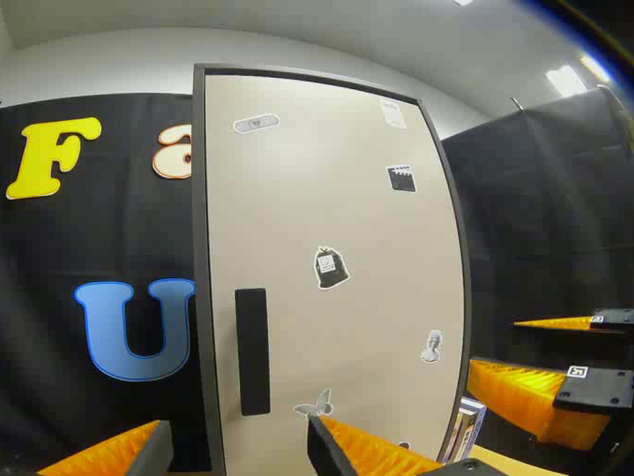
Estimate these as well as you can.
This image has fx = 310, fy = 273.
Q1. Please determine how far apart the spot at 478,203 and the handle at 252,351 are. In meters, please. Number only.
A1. 1.238

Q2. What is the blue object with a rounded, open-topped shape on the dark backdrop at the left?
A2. A letter U

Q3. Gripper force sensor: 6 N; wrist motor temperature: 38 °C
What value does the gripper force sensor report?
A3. The gripper force sensor reports 6 N.

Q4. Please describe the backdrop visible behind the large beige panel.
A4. The backdrop consists of black fabric, with a pale wall visible above it.

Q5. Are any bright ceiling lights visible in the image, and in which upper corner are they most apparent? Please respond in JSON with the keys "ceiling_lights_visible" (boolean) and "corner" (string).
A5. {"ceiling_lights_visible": true, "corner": "upper right"}

